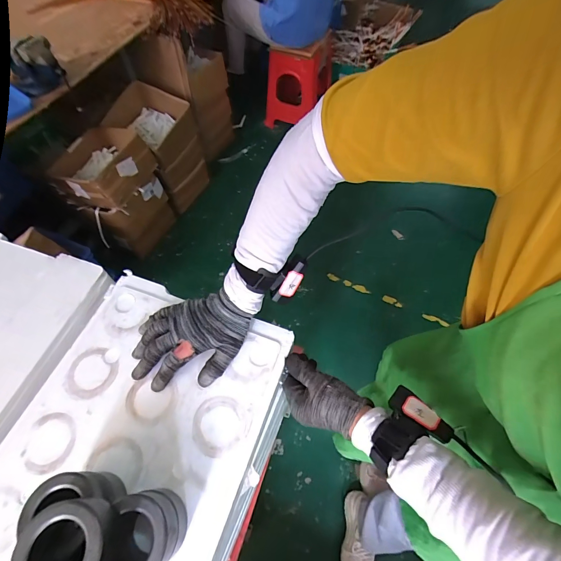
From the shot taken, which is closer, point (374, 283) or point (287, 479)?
point (287, 479)

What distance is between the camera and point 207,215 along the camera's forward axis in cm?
182.9

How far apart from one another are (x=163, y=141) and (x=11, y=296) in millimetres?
1205

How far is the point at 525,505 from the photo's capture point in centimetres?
26.4

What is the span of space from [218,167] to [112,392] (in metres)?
1.89

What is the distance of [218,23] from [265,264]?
169.0cm

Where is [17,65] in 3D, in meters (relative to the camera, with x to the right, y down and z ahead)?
(-0.840, -0.686, 1.014)

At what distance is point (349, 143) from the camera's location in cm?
26.8

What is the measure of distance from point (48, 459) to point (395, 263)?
1.58m

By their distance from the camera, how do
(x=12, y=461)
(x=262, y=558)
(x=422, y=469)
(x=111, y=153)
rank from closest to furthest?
(x=422, y=469), (x=12, y=461), (x=262, y=558), (x=111, y=153)

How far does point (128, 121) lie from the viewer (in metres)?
1.57

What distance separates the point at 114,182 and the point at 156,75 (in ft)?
1.93

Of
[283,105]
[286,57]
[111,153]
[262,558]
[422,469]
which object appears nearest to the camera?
[422,469]

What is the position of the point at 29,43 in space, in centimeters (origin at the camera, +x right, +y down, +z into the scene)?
(-75.9, -71.7, 96.3)

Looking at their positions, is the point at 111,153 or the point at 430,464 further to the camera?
the point at 111,153

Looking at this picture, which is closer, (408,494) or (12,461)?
(408,494)

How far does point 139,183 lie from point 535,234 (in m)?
1.47

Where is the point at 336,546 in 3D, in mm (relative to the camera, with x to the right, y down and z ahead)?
(186, 884, 1055)

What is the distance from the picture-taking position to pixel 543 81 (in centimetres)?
16.7

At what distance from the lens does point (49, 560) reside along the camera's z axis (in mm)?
274

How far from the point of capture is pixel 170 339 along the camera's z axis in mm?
400

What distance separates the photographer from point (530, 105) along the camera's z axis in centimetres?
17.6

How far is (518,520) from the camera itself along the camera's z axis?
0.811 ft
